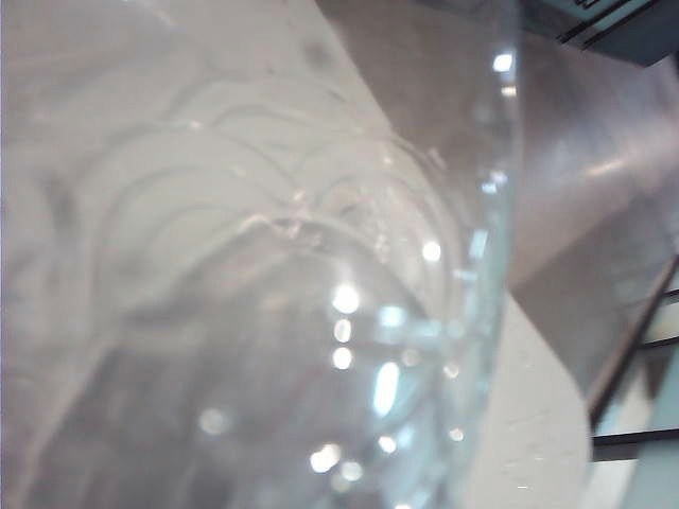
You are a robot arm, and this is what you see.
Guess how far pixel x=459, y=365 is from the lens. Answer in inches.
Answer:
12.9
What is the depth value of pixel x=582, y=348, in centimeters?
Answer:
234.5
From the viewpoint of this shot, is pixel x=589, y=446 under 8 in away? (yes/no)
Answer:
no
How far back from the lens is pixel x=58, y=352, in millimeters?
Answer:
175
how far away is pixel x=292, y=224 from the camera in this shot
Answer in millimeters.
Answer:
273
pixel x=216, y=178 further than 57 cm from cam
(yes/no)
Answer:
no
